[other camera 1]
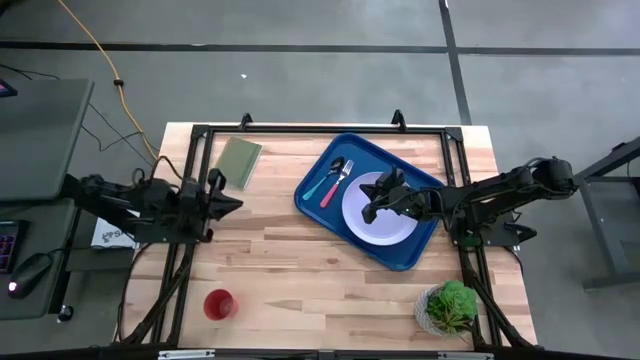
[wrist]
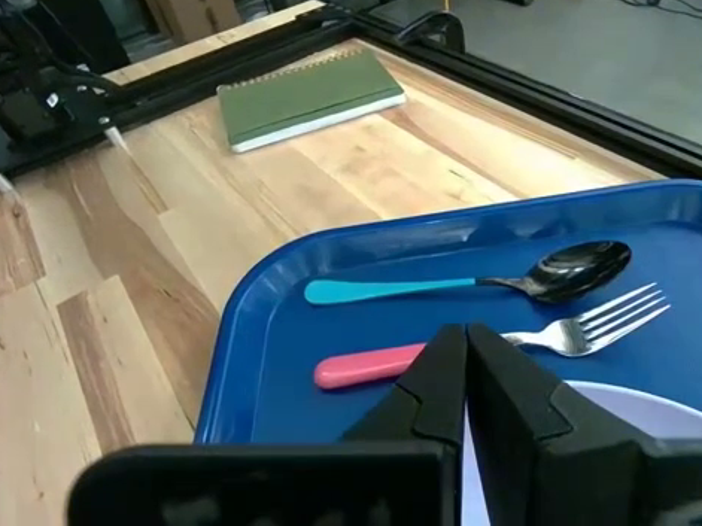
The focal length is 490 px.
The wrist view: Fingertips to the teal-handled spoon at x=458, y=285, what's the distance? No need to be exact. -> ~8 inches
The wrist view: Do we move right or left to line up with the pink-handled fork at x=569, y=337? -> right
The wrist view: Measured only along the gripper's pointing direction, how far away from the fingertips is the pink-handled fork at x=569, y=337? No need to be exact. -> ~6 inches
